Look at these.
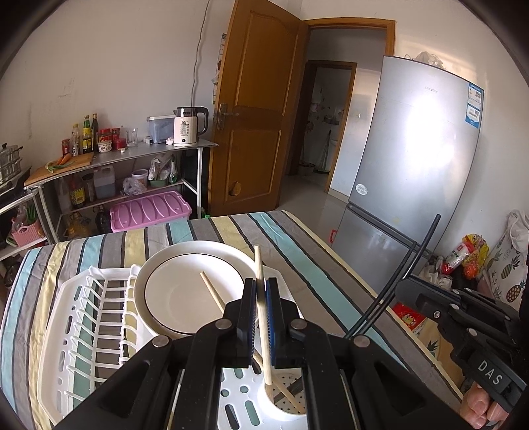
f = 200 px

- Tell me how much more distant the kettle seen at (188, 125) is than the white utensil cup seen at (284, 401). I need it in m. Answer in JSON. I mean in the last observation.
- {"estimate_m": 0.817}
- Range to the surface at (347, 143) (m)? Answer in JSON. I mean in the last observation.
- {"estimate_m": 2.403}
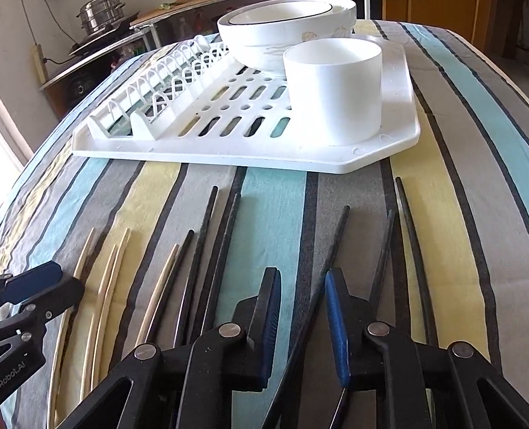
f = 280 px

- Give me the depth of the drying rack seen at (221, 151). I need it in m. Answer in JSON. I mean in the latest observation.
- {"estimate_m": 0.203}
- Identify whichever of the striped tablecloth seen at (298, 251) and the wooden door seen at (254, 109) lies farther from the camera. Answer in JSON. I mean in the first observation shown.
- {"estimate": "wooden door"}
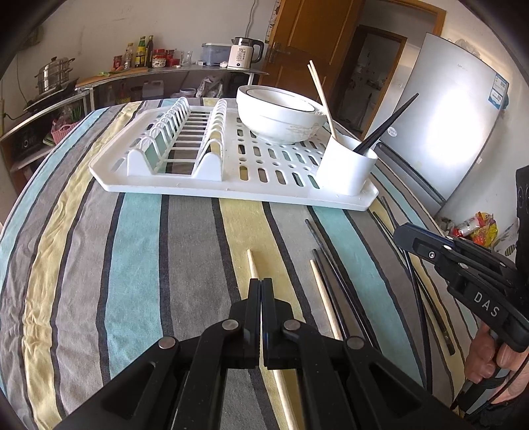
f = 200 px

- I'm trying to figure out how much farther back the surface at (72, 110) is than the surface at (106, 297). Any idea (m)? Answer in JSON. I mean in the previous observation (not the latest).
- {"estimate_m": 0.275}
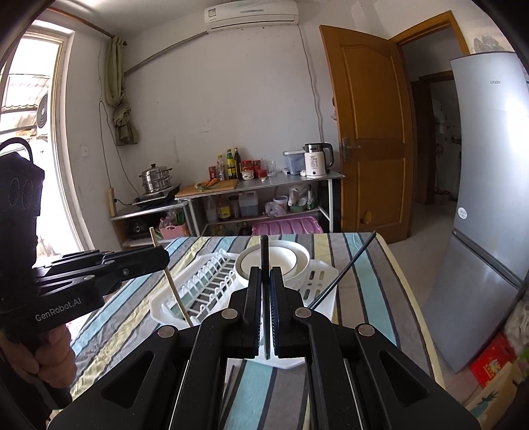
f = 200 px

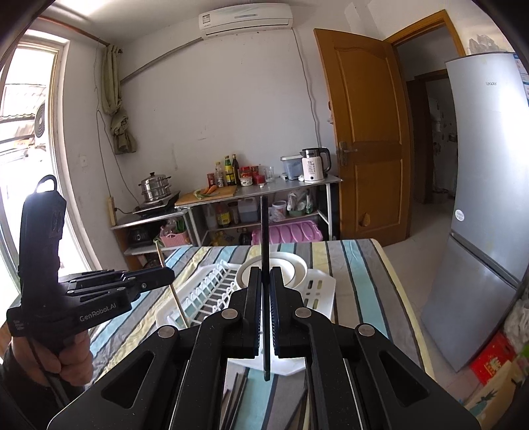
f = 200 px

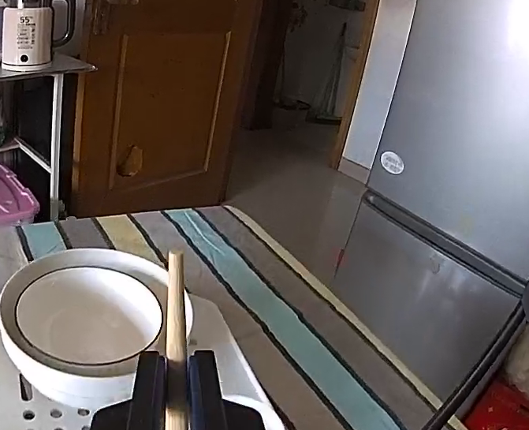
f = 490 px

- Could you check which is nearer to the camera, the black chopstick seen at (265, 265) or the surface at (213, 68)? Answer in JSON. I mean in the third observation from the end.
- {"estimate": "black chopstick seen at (265, 265)"}
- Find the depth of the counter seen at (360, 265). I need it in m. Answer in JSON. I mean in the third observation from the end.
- {"estimate_m": 0.468}
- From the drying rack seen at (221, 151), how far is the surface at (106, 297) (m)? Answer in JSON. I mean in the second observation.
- {"estimate_m": 0.134}
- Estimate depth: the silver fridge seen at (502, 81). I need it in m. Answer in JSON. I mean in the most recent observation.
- {"estimate_m": 0.873}
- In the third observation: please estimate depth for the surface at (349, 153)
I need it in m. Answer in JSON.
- {"estimate_m": 0.209}
